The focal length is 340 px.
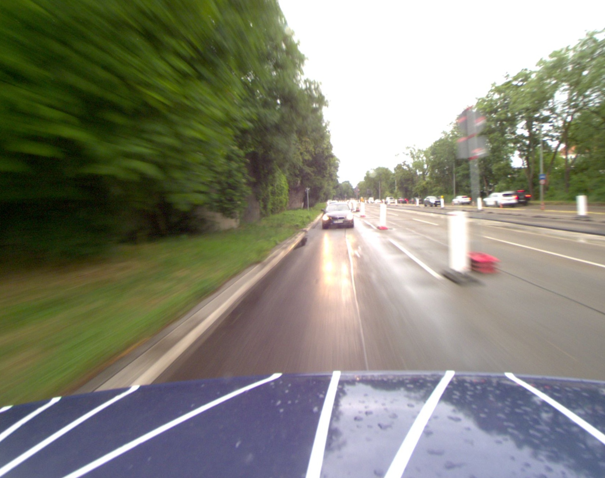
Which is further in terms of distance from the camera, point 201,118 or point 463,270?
point 463,270

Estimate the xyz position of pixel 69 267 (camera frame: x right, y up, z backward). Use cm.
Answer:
(-385, -44, -619)

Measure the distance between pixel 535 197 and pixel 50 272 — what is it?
1869 inches

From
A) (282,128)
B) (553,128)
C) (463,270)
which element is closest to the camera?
(463,270)

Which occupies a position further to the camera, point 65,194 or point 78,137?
point 65,194

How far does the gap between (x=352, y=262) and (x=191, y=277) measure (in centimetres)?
426

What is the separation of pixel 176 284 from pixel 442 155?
63689mm

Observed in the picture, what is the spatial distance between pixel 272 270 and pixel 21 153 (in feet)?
18.2

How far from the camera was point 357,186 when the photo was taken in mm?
42268

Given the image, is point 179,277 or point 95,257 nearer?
point 95,257

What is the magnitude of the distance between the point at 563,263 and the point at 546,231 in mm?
8050

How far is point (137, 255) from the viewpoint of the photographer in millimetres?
8654

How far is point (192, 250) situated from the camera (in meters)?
9.06

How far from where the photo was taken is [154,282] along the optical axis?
251 inches

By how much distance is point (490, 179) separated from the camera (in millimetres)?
54978

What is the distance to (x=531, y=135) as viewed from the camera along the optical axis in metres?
38.5

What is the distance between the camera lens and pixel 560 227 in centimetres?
1430

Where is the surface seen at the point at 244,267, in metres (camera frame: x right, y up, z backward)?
(-1.22, -0.60, -7.65)

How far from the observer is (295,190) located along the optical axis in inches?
1588

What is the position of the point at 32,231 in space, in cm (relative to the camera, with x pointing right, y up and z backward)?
(-410, 16, -566)

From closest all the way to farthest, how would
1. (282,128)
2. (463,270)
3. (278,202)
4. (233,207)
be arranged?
1. (463,270)
2. (233,207)
3. (282,128)
4. (278,202)

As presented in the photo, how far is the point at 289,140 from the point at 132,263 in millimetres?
10258

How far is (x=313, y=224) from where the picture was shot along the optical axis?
21.0 metres
